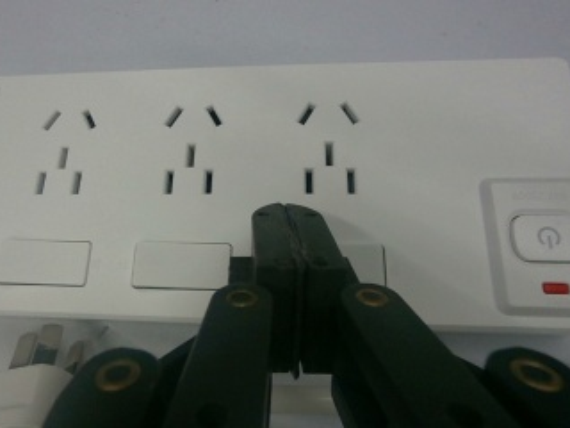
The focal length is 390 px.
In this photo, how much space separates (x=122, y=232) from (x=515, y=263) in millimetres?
114

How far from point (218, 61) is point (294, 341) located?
129 millimetres

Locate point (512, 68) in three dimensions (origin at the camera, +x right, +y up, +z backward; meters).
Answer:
(0.073, 0.047, -0.132)

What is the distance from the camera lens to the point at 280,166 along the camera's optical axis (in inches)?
4.83

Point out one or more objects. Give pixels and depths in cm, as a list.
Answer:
- white plug (8,378): 9.9 cm
- white power strip (257,188): 12.1 cm
- power button (547,239): 11.3 cm

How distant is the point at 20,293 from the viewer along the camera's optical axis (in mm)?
112

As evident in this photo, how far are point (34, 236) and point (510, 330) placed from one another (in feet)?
0.472

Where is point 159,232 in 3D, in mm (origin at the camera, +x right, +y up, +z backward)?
(-39, -6, -117)

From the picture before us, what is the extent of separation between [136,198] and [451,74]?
0.362 ft

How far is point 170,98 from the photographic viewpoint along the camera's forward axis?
13.0 cm

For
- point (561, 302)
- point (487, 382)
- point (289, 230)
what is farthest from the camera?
point (561, 302)

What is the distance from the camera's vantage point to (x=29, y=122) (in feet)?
0.423

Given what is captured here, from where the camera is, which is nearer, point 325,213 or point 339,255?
point 339,255

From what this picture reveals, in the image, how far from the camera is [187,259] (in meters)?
0.114

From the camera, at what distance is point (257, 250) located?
3.19 inches

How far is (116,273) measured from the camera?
0.113 metres

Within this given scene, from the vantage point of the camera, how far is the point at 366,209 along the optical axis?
118mm

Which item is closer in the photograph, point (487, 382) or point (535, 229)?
point (487, 382)
